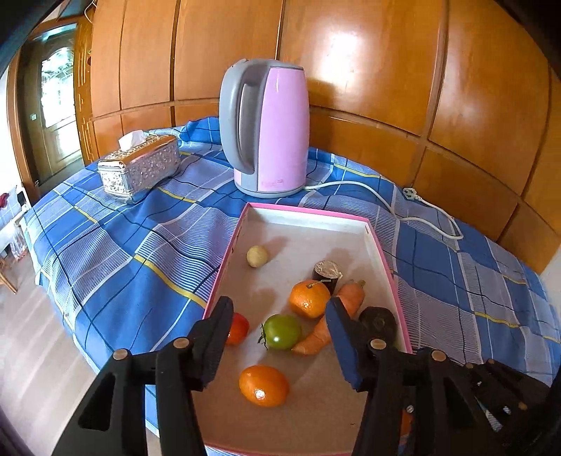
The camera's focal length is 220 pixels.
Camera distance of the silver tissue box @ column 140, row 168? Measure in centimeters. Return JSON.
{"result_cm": 33.9}
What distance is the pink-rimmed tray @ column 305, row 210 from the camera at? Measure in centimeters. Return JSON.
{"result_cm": 31.3}
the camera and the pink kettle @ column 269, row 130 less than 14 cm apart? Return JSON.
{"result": false}
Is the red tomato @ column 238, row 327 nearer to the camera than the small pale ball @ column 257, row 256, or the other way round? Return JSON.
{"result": "red tomato"}
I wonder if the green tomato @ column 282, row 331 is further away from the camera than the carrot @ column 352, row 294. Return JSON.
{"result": false}
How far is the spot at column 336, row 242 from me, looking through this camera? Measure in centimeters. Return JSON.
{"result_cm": 30.4}
